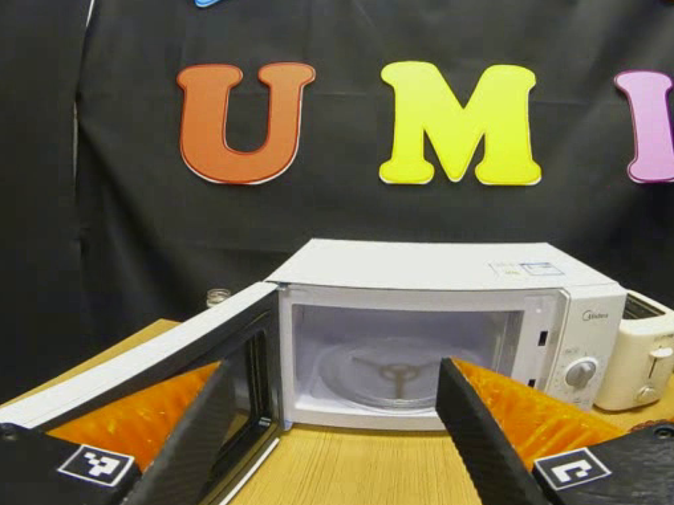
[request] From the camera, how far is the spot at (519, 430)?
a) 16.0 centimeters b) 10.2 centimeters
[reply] b
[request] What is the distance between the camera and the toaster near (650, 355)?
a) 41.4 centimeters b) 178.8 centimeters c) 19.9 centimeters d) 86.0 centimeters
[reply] a
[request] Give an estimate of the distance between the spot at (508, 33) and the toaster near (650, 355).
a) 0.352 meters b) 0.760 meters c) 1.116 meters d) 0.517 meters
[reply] b
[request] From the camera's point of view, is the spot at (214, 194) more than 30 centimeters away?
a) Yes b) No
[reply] a
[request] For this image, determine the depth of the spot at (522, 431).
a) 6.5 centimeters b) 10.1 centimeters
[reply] b
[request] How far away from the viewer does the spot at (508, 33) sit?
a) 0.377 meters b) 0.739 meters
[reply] b
